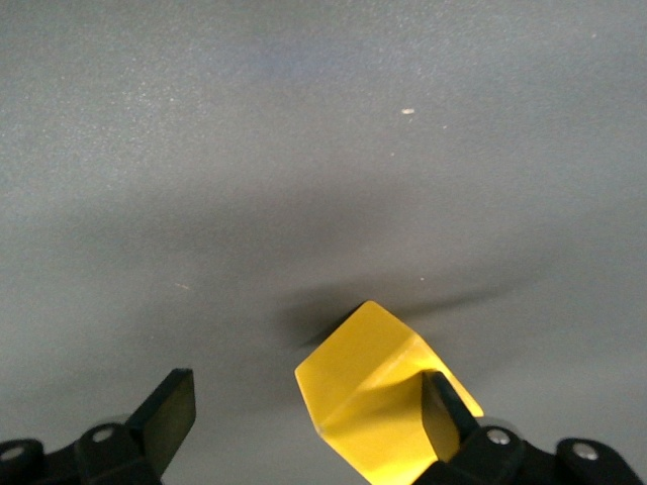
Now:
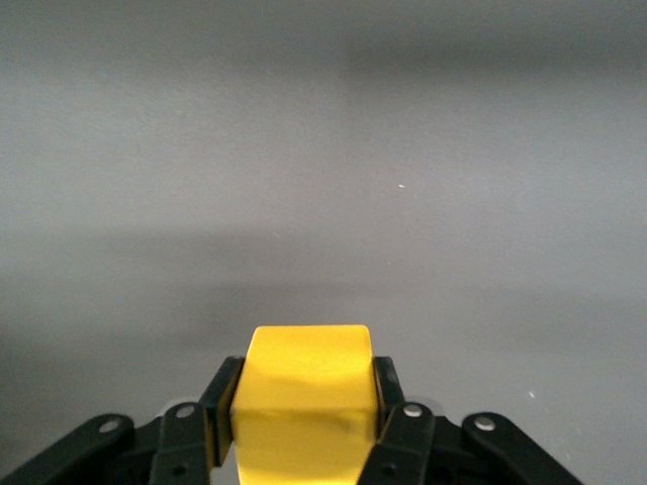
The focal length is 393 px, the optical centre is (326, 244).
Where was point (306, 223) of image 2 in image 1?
[234, 243]
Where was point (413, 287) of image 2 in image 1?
[486, 304]
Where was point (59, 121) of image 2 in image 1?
out of view
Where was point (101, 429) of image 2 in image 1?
on the gripper
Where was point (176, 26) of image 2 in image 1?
out of view
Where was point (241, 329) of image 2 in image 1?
[185, 461]
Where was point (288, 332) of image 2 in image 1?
moved
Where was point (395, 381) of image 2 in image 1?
on the gripper
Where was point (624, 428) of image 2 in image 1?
out of view
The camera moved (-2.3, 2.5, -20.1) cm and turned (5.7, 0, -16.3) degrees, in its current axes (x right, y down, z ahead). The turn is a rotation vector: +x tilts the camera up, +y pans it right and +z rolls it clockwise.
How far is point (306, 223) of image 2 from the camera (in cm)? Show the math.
Same point in image 1: (234, 243)
Lens distortion: small
With the camera's turn undone = (234, 243) rotated by (-5.7, 0, 16.3) degrees = (232, 256)
Parallax in x = 232 - 306 = -74 px
Pixels from centre = 232 - 326 = -94 px
Depth = (focal length * move right - pixels from centre * move ahead) / parallax = (393 * (-2.3) - (-94) * (-20.1)) / (-74) = (-903.9 - 1889.4) / (-74) = -2793.3 / (-74) = 37.7 cm
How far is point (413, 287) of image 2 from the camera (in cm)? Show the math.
Same point in image 1: (486, 304)
Lens distortion: small
With the camera's turn undone = (486, 304) rotated by (-5.7, 0, 16.3) degrees = (461, 388)
Parallax in y = 388 - 287 = 101 px
Pixels from centre = 388 - 244 = 144 px
Depth = (focal length * move down - pixels from centre * move ahead) / parallax = (393 * 2.5 - 144 * (-20.1)) / 101 = (982.5 - (-2894.4)) / 101 = 3876.9 / 101 = 38.4 cm
